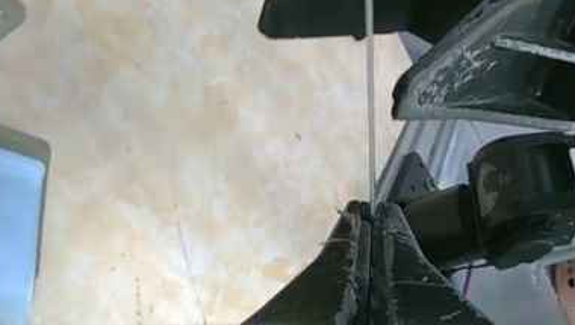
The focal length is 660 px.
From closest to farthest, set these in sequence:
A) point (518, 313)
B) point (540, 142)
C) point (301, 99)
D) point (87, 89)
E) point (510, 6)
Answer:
point (510, 6)
point (87, 89)
point (540, 142)
point (301, 99)
point (518, 313)

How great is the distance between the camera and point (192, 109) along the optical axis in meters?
0.38

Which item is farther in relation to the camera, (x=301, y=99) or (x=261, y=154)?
(x=301, y=99)

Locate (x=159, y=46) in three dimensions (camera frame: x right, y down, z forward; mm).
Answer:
(-71, -66, 378)

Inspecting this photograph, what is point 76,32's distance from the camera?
0.33 m

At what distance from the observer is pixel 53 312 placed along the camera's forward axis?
27.6 cm

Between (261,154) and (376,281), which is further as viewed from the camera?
(261,154)

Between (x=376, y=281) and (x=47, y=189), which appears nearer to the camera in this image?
(x=376, y=281)

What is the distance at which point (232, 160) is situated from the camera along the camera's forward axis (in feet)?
1.31

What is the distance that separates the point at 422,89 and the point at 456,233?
34.8cm

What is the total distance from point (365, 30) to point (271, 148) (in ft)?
0.73

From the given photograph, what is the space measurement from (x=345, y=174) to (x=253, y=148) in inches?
4.37

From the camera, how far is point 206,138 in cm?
38.7

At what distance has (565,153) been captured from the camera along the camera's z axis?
0.45 meters

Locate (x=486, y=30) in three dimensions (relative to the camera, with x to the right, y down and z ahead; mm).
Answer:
(52, -35, 165)

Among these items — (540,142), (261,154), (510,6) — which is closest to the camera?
(510,6)

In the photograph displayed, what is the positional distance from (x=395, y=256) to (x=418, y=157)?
51.5 centimetres

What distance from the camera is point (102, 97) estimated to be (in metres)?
0.33

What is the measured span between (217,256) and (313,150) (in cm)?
14.4

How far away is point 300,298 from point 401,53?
62.3 centimetres

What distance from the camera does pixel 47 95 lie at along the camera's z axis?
0.31m

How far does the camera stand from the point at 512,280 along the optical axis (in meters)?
0.76

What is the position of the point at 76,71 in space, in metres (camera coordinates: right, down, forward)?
(-0.099, -0.044, 0.323)
